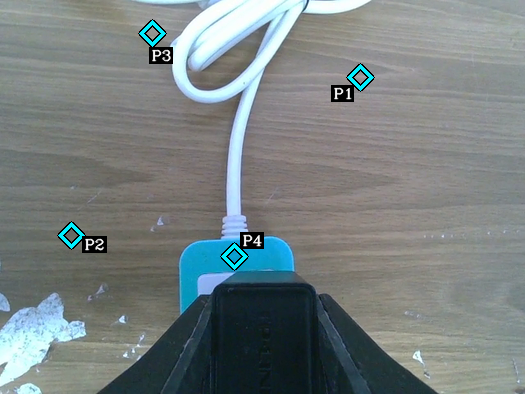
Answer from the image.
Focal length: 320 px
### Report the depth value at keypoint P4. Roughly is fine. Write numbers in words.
thirteen centimetres

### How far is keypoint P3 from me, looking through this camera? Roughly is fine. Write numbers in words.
nineteen centimetres

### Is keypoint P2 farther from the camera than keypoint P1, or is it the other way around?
keypoint P1

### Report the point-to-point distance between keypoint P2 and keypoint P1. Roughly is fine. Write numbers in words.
nineteen centimetres

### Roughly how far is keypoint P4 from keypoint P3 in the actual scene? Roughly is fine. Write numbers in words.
fifteen centimetres

